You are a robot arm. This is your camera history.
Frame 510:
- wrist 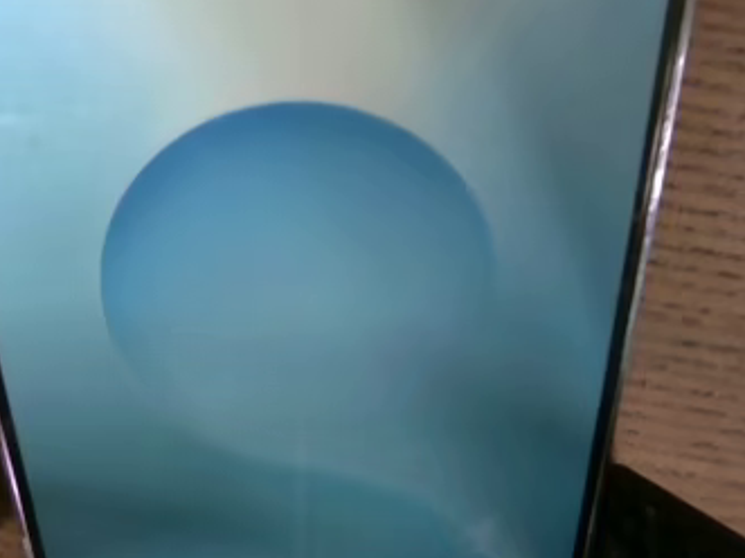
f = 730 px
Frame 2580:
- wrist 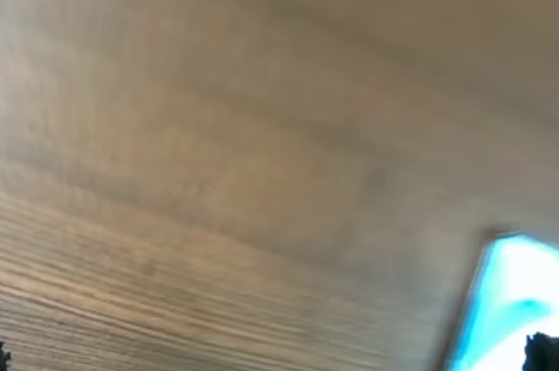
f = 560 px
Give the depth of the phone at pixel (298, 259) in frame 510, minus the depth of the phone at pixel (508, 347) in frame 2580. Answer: -8.0 inches
